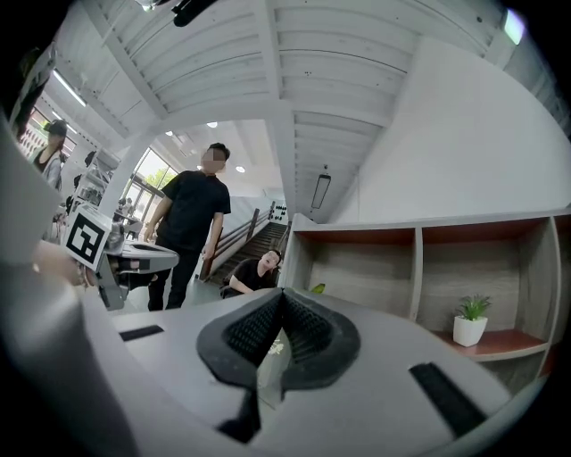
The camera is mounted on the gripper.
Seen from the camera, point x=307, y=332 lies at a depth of 0.075 m.
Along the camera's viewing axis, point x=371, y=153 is 1.428 m out.
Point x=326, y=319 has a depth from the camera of 0.063 m.
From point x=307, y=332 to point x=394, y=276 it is 0.326 m.
